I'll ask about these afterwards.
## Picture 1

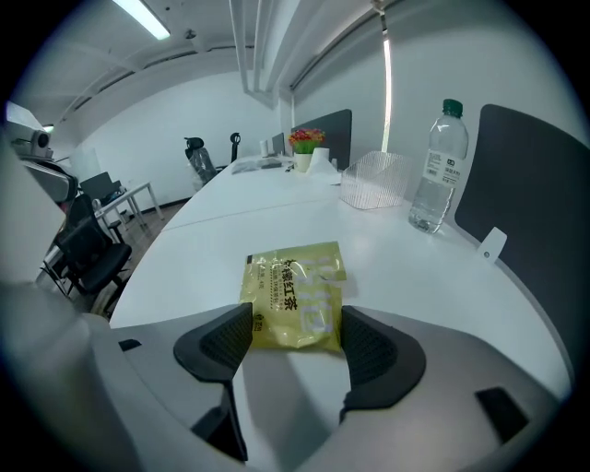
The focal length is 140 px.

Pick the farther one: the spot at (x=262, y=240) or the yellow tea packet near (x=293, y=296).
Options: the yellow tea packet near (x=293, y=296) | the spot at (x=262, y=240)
the spot at (x=262, y=240)
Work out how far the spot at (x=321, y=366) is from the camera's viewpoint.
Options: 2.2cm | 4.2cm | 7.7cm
7.7cm
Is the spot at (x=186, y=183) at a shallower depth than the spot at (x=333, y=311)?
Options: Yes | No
No
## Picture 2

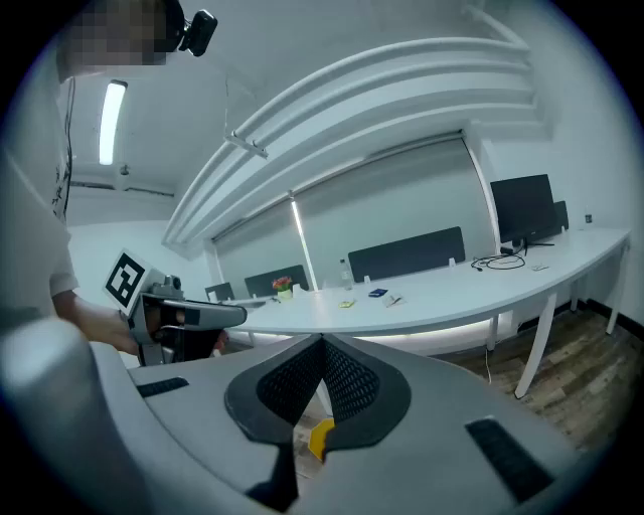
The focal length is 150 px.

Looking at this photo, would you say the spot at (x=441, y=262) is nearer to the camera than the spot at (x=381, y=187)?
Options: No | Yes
Yes
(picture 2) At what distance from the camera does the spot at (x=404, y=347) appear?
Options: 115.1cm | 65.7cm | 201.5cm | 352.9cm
115.1cm
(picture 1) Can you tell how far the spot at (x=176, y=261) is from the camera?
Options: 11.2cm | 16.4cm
16.4cm
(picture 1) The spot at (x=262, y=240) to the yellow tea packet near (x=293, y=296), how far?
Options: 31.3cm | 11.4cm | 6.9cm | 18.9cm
11.4cm
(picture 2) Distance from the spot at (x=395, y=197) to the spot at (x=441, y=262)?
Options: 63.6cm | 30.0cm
63.6cm
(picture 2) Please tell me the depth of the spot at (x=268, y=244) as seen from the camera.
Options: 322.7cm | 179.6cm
179.6cm
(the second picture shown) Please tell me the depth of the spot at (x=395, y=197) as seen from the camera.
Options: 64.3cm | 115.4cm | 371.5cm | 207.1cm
115.4cm
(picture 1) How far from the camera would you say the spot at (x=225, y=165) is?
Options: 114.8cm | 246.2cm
246.2cm
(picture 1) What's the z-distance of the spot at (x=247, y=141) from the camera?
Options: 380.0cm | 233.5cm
233.5cm
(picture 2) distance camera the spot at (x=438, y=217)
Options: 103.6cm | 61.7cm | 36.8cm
103.6cm
